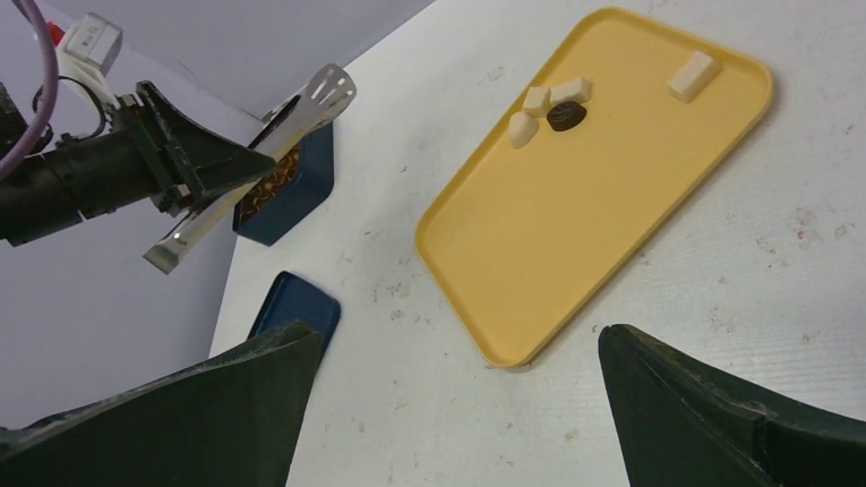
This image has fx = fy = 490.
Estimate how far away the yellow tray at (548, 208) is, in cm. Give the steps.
Actual span ≈ 30.8 cm
Opposite edges: (450, 302), (700, 38)
Span in pixels = √((700 - 450)² + (302 - 38)²) = 364 px
Depth = focal length × actual span / span in pixels = 490 × 30.8 / 364 = 41.5 cm
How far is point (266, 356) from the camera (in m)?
0.114
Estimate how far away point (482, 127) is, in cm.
54.4
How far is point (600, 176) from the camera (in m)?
0.416
